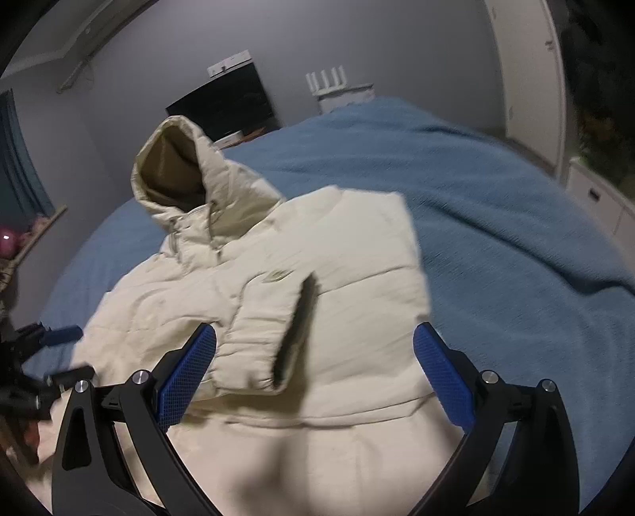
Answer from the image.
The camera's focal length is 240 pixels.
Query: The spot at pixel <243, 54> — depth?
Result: 1.246 m or so.
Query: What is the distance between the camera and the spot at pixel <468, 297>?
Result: Estimated at 0.189 m.
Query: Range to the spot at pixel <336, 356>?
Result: Roughly 0.179 m from the viewpoint.
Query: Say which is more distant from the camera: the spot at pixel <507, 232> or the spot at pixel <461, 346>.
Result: The more distant is the spot at pixel <507, 232>.
